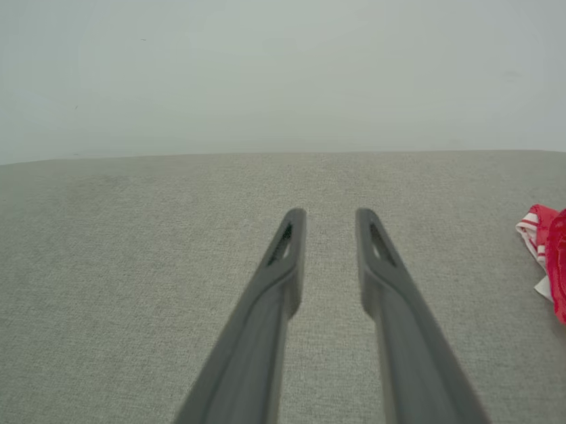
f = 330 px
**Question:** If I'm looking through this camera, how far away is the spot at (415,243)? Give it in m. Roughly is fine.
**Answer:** 0.30 m

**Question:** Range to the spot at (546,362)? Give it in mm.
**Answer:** 202 mm

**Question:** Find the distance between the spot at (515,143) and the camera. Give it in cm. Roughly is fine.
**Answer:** 58 cm

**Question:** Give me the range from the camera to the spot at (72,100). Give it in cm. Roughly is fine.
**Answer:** 74 cm

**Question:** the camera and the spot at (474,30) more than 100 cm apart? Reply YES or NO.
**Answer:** NO

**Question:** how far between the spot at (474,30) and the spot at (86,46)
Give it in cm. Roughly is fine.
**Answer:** 71 cm

